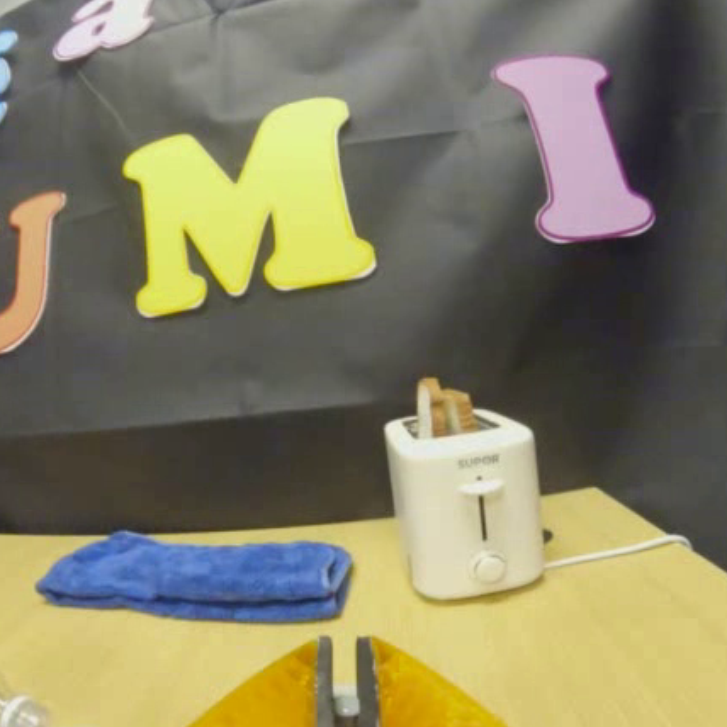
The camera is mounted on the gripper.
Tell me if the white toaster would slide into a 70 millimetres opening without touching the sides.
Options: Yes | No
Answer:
No
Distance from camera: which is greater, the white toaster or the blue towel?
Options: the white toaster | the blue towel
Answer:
the blue towel
